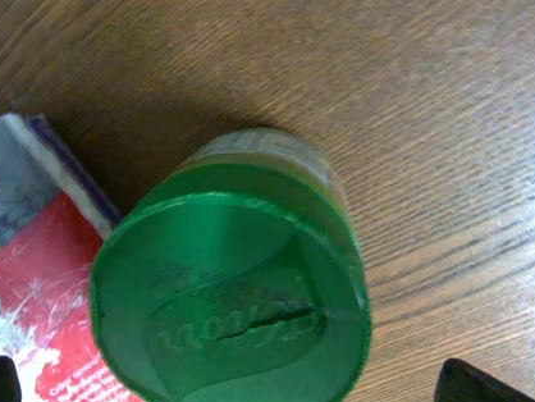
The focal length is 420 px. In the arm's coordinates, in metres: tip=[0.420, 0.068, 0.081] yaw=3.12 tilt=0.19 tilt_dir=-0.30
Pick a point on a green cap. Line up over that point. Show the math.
Green cap: pixel (233, 325)
Where the gripper would land: (224, 373)
Offset right in the image: about 0.002 m
Offset up in the image: about 0.014 m
Image right, in the arm's axes = (cos(yaw), sin(yaw)) = (cos(3.12), sin(3.12)) = (-1.000, 0.022)
Image up, in the arm's axes = (-sin(yaw), cos(yaw)) = (-0.022, -1.000)
Move = offset right * image right + offset up * image up = 0.002 * (-1.000, 0.022) + 0.014 * (-0.022, -1.000) = (-0.002, -0.014) m
Target = tip + move = (0.420, 0.068) + (-0.002, -0.014) = (0.418, 0.054) m
Length of the move = sqrt((-0.002)^2 + (-0.014)^2) = 0.014 m
Lined up already (within 0.02 m)? 0.014 < 0.02, so yes
